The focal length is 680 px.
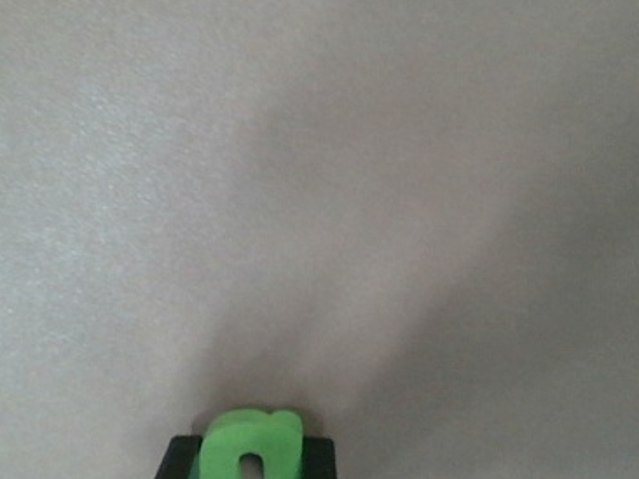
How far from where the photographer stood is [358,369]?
157 millimetres

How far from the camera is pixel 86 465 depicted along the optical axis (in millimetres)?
165

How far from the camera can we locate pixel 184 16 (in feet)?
0.479

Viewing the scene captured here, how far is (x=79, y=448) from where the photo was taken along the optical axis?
0.538ft

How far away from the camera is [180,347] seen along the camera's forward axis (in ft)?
0.520

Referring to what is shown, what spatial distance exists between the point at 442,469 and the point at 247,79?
0.330 ft

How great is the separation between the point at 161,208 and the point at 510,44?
0.084 metres

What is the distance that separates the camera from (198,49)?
0.147 m

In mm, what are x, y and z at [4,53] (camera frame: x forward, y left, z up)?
(149, 71, 42)

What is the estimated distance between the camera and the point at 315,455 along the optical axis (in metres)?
0.148

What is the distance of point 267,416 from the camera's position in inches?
6.15

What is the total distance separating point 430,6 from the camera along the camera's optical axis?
14.3cm

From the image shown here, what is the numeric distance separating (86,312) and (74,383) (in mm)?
18

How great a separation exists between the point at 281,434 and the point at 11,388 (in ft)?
0.223

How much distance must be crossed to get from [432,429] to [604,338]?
44 mm

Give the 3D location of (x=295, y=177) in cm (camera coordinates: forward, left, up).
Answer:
(15.0, 0.5, 1.4)

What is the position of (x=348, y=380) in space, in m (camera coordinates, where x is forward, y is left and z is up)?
(0.158, -0.007, -0.033)

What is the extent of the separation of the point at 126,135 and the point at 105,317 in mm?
43
